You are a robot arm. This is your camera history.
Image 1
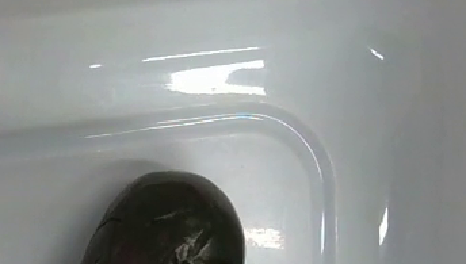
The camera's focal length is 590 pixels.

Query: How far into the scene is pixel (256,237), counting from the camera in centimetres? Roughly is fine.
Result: approximately 19 cm
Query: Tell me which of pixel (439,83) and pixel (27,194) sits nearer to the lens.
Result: pixel (27,194)
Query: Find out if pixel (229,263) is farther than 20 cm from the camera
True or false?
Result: false
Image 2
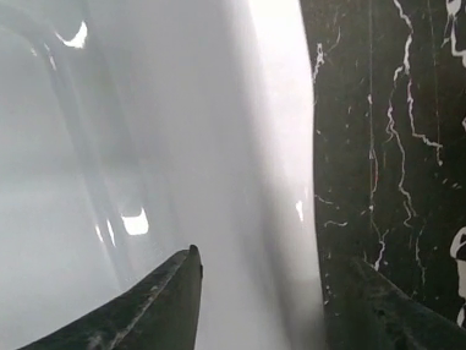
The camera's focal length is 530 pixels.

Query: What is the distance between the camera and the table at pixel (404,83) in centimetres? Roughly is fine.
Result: approximately 27 cm
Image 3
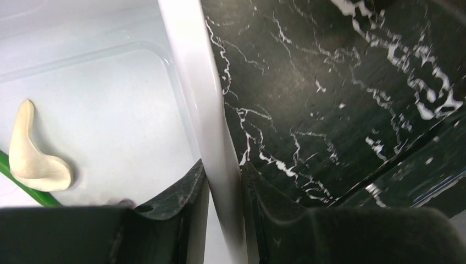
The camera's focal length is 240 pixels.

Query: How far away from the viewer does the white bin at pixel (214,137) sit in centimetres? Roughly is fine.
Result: approximately 12 cm
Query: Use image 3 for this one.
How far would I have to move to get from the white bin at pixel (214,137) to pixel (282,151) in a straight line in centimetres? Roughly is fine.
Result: approximately 18 cm
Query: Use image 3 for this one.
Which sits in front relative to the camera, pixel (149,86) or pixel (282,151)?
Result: pixel (149,86)
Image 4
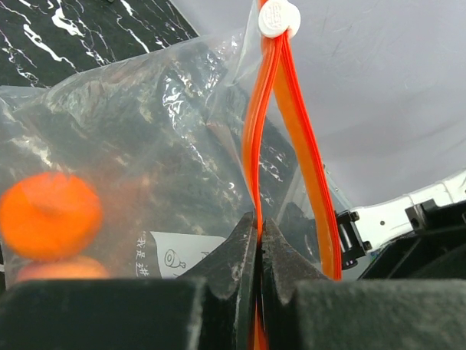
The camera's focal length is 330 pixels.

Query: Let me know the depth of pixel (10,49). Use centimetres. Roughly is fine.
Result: approximately 39 cm
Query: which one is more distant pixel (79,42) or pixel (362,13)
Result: pixel (362,13)
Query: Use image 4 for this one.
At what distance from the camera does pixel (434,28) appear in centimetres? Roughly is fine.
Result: approximately 53 cm
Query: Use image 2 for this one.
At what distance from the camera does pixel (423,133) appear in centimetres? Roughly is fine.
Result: approximately 28 cm
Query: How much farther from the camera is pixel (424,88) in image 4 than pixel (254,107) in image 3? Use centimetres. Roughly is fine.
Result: 32 cm
